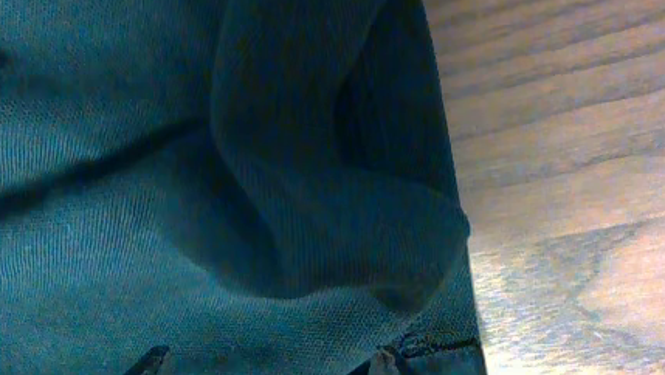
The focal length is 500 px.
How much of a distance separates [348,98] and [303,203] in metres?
0.026

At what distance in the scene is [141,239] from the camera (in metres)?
0.116

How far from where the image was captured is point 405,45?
0.367 ft

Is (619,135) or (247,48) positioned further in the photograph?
(619,135)

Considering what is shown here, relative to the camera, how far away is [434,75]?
11.6 centimetres

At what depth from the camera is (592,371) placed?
0.141 m

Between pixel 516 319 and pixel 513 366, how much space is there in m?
0.014

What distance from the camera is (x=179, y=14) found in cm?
11.2

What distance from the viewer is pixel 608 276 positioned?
13.4 cm

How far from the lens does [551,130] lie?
4.92 inches

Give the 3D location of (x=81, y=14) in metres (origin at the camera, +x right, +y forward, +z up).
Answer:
(-0.058, 0.110, 0.040)

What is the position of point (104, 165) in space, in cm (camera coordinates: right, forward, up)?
(-5.6, 11.8, 0.6)

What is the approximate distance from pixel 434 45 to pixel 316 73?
3.1cm

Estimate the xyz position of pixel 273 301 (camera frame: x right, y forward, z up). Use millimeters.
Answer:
(-15, 122, -28)

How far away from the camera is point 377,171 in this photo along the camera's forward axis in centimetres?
11.4

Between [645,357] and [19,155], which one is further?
[645,357]

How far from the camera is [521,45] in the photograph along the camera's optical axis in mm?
120

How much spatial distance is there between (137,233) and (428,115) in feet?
0.239

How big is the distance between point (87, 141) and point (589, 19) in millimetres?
119
